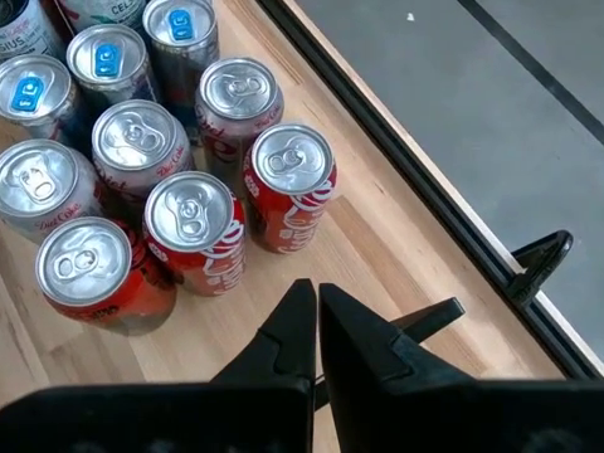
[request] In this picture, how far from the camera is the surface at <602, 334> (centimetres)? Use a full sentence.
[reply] The distance from the camera to the surface at <602, 334> is 134.1 cm.
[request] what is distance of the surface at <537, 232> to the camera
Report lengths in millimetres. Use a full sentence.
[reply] The range from the camera to the surface at <537, 232> is 1444 mm.
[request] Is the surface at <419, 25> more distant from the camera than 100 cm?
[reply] yes
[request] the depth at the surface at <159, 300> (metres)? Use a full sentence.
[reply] The distance from the camera to the surface at <159, 300> is 0.293 m.
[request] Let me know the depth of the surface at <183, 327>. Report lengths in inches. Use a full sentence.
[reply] The distance between the lens and the surface at <183, 327> is 14.4 in.
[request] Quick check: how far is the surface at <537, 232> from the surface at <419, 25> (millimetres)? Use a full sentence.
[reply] A straight line from the surface at <537, 232> to the surface at <419, 25> would be 971 mm long.
